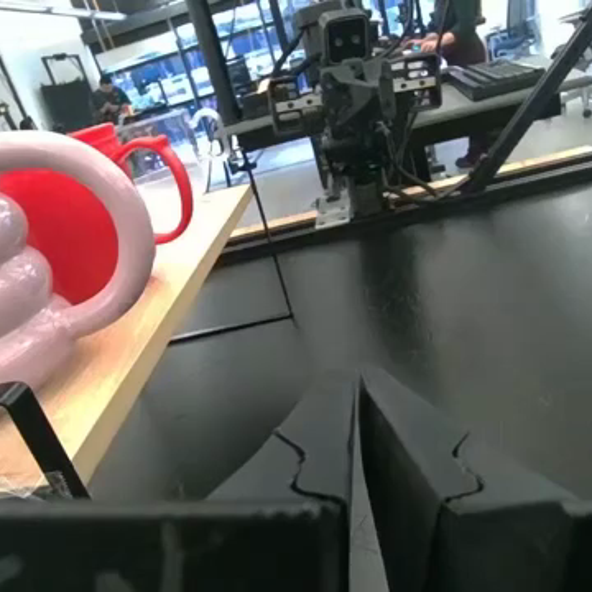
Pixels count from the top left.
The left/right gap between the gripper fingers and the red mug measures 12.5 centimeters to the left.
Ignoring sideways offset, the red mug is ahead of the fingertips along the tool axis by 15.5 centimeters.
